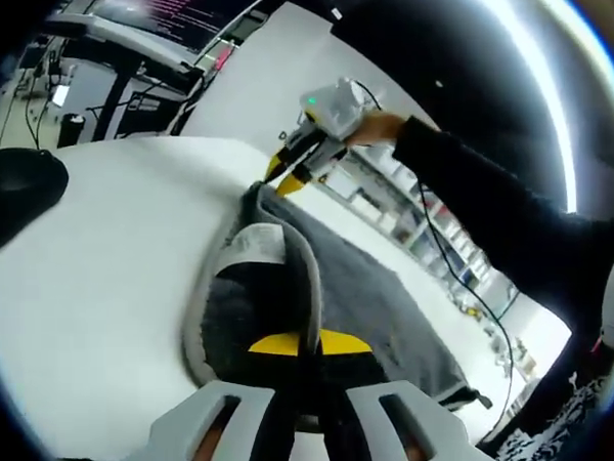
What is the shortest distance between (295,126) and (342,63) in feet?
3.713

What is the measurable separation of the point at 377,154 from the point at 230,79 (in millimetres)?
2004

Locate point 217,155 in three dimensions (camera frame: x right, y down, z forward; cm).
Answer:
(-19.3, -16.3, 41.9)

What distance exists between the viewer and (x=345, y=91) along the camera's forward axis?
22.3cm

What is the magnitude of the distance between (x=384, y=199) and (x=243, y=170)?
9.538ft

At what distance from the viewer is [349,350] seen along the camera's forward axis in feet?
0.267

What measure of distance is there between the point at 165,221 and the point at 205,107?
2807 millimetres

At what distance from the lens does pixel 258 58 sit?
6.621 feet

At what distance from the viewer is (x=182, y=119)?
203.7cm

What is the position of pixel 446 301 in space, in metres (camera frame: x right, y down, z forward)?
(0.663, 0.333, 0.830)

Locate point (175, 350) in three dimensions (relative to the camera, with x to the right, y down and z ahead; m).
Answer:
(-0.058, 0.053, 0.072)

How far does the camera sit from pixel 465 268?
9.871ft

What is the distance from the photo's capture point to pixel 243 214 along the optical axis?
24.6cm

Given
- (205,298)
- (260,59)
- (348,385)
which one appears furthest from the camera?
(260,59)

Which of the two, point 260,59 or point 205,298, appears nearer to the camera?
point 205,298

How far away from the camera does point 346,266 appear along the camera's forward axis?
311 mm

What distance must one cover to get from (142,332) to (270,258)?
0.081m

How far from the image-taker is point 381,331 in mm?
203

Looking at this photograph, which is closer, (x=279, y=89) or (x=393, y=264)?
(x=393, y=264)

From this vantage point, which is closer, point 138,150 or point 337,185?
point 138,150

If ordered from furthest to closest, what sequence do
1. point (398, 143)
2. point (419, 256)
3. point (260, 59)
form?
point (419, 256) → point (260, 59) → point (398, 143)

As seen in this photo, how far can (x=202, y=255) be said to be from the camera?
0.461ft

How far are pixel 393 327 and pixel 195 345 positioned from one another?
0.732 feet
